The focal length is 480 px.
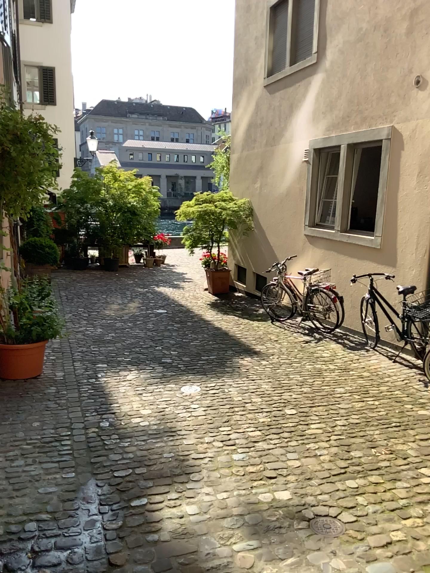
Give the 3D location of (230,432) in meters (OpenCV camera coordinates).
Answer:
(0.11, 1.12, 3.63)

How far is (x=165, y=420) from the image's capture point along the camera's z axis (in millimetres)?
3799

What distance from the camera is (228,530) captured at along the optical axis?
2.49 metres

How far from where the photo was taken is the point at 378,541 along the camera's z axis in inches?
94.6

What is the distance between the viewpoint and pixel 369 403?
167 inches

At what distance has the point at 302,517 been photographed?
2609 millimetres

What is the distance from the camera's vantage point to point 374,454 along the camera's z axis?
10.8 ft

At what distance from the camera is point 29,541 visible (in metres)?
2.35

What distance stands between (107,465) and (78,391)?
4.49ft

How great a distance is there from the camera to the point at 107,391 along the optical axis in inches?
171

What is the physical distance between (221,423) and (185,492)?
100 cm

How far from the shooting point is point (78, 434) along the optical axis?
351 cm

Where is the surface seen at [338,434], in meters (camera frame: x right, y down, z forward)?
(0.93, 1.13, 3.61)

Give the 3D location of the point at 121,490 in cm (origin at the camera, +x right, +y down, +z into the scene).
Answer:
(-56, 121, 282)

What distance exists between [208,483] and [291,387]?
6.13 feet
